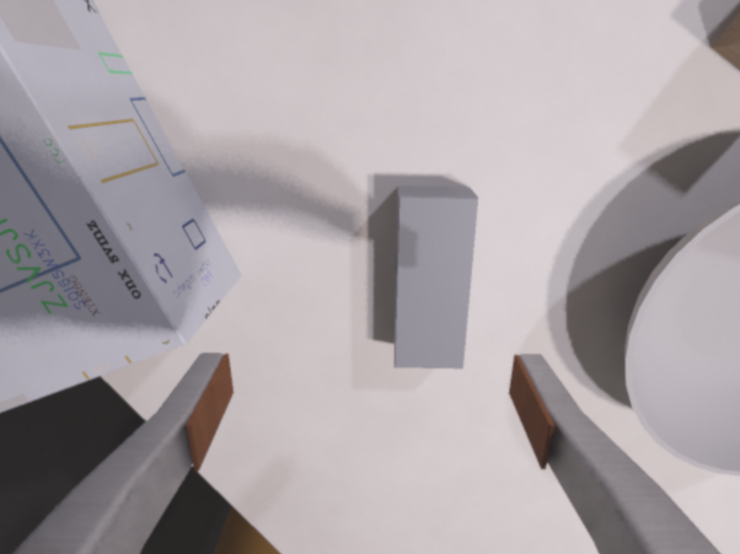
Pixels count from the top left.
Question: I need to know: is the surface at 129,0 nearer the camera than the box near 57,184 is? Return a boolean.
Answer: False

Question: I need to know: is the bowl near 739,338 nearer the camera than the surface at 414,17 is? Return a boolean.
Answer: False

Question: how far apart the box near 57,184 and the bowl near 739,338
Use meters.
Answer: Around 0.345 m.

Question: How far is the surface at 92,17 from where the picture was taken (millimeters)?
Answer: Around 210 mm.

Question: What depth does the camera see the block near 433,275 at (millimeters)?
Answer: Around 233 mm.

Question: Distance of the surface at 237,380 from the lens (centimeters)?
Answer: Around 29.1 cm.

